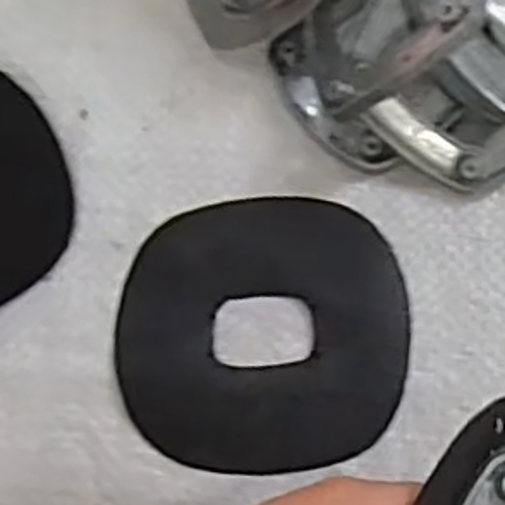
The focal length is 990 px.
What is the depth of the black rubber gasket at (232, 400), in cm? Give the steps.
Opposite edges: (115, 336), (410, 336)
Physical size ~ 8.3 cm
Size in pixels = 410 - 115 = 295 px
Depth = focal length * physical size / size in pixels = 990 * 8.3 / 295 = 27.9 cm
